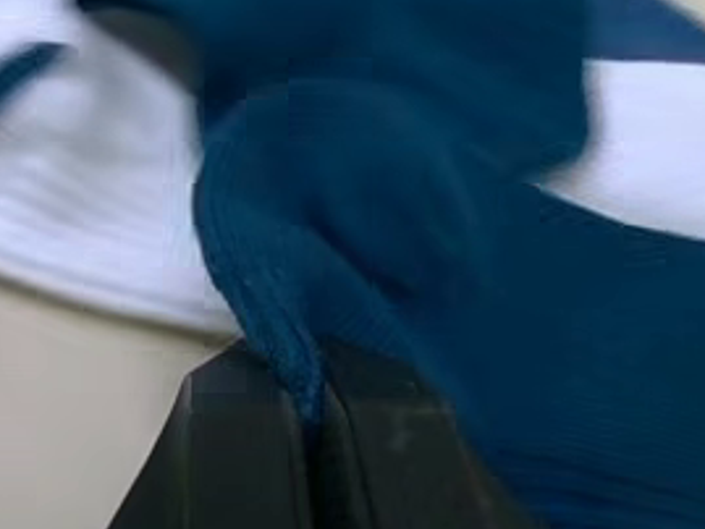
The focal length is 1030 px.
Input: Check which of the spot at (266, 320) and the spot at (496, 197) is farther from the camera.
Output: The spot at (496, 197).
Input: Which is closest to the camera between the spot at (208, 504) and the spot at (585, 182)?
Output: The spot at (208, 504).
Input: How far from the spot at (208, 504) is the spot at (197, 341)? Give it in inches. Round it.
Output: Approximately 4 inches.
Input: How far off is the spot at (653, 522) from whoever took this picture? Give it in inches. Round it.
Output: Approximately 6 inches.
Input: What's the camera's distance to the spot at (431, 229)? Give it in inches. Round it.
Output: Approximately 6 inches.
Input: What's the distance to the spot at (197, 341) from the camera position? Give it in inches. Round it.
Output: Approximately 6 inches.
